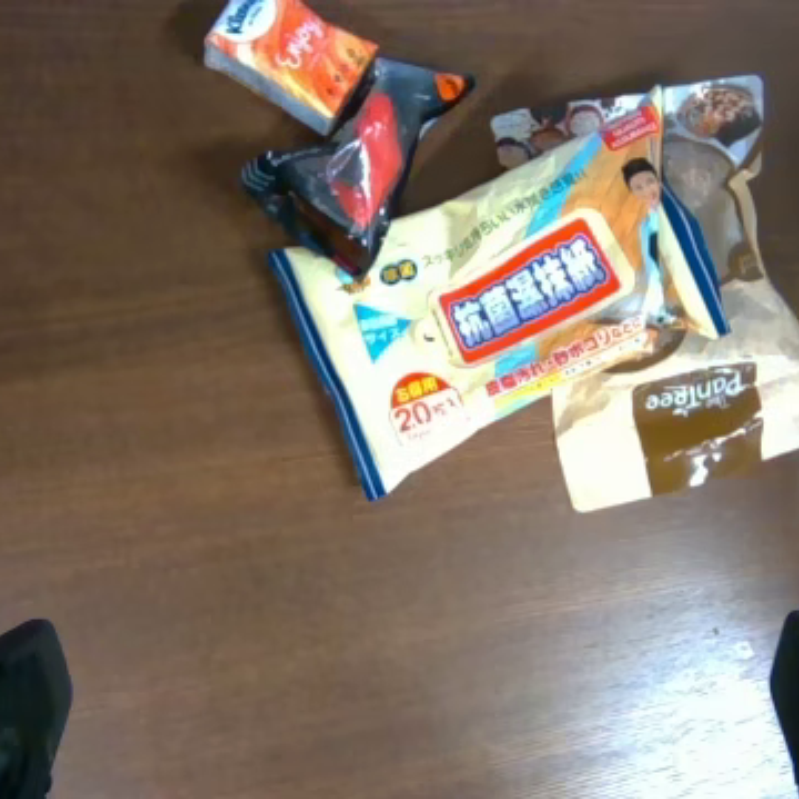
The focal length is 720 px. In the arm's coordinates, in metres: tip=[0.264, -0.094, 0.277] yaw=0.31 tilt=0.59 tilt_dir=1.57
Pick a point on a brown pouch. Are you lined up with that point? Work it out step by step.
Brown pouch: pixel (689, 411)
Spot straight below the gripper: (310, 518)
Gap right in the picture ~ 0.203 m
Gap up in the picture ~ 0.059 m
Picture right, in the arm's axes = (cos(yaw), sin(yaw)) = (cos(0.31), sin(0.31)) = (0.952, 0.305)
Picture up, in the arm's axes = (-sin(yaw), cos(yaw)) = (-0.305, 0.952)
Move = gap right * picture right + gap up * picture up = 0.203 * (0.952, 0.305) + 0.059 * (-0.305, 0.952) = (0.175, 0.118) m
New position = tip + move = (0.264, -0.094) + (0.175, 0.118) = (0.439, 0.024) m
Length of the move = sqrt(0.175**2 + 0.118**2) = 0.211 m
Lined up (within 0.02 m)? 0.211 >= 0.02, so no
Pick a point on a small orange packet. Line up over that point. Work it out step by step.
Small orange packet: pixel (287, 52)
Spot straight below the gripper: (310, 518)
Gap right in the picture ~ -0.020 m
Gap up in the picture ~ 0.231 m
Picture right, in the arm's axes = (cos(yaw), sin(yaw)) = (cos(0.31), sin(0.31)) = (0.952, 0.305)
Picture up, in the arm's axes = (-sin(yaw), cos(yaw)) = (-0.305, 0.952)
Move = gap right * picture right + gap up * picture up = -0.020 * (0.952, 0.305) + 0.231 * (-0.305, 0.952) = (-0.089, 0.214) m
New position = tip + move = (0.264, -0.094) + (-0.089, 0.214) = (0.175, 0.120) m
Length of the move = sqrt((-0.089)**2 + 0.214**2) = 0.232 m
Lined up already (within 0.02 m)? 0.232 >= 0.02, so no
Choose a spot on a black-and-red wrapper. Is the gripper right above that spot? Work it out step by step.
Black-and-red wrapper: pixel (358, 165)
Spot straight below the gripper: (310, 518)
Gap right in the picture ~ 0.017 m
Gap up in the picture ~ 0.176 m
Picture right, in the arm's axes = (cos(yaw), sin(yaw)) = (cos(0.31), sin(0.31)) = (0.952, 0.305)
Picture up, in the arm's axes = (-sin(yaw), cos(yaw)) = (-0.305, 0.952)
Move = gap right * picture right + gap up * picture up = 0.017 * (0.952, 0.305) + 0.176 * (-0.305, 0.952) = (-0.037, 0.173) m
New position = tip + move = (0.264, -0.094) + (-0.037, 0.173) = (0.227, 0.079) m
Length of the move = sqrt((-0.037)**2 + 0.173**2) = 0.177 m
Lined up (within 0.02 m)? 0.177 >= 0.02, so no
